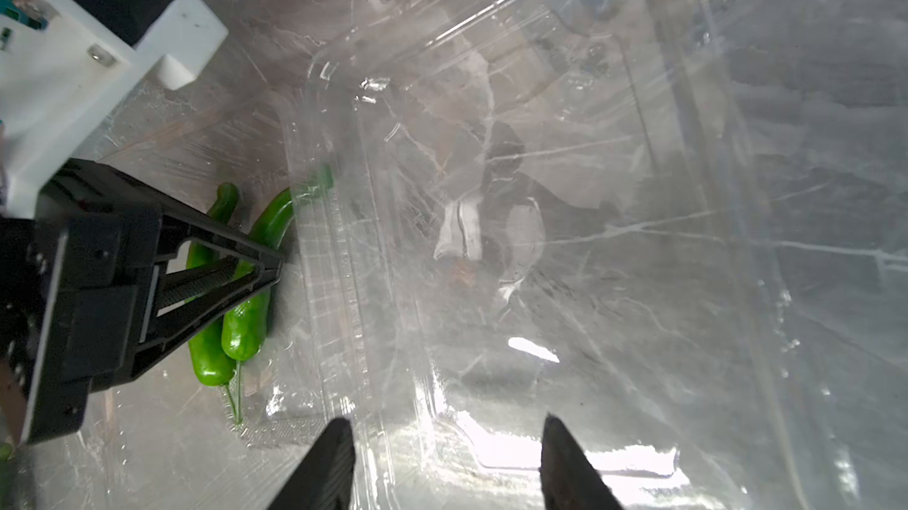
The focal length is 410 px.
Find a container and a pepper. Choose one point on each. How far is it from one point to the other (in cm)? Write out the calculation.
Container: at (540, 267), depth ≈ 18.8 cm
Pepper: at (214, 369), depth ≈ 21.5 cm
Offset in the image plane ≈ 17.2 cm
Depth offset = 21.5 − 18.8 = 2.7 cm
Straight-line distance = √(offset in the image plane² + depth offset²) = √(17.2² + 2.7²) = 17.4 cm
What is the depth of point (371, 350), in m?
0.212
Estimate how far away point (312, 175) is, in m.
0.232
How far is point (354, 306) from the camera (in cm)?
21.7
